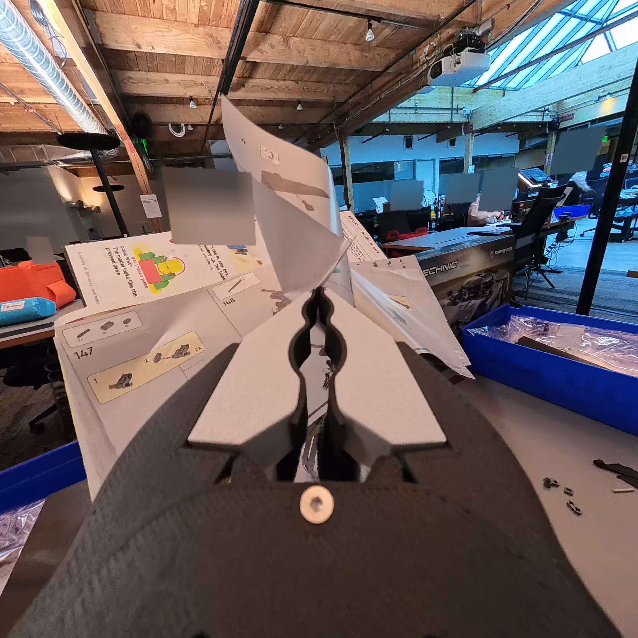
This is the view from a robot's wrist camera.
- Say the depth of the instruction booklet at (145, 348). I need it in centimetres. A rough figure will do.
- 25 centimetres, roughly.
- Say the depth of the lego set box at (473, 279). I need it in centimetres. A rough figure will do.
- 60 centimetres, roughly.
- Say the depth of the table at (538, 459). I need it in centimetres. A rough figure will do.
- 39 centimetres, roughly.
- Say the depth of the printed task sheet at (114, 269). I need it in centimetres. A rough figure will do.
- 29 centimetres, roughly.
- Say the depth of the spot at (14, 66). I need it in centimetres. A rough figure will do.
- 350 centimetres, roughly.
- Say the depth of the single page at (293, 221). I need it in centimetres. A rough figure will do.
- 14 centimetres, roughly.
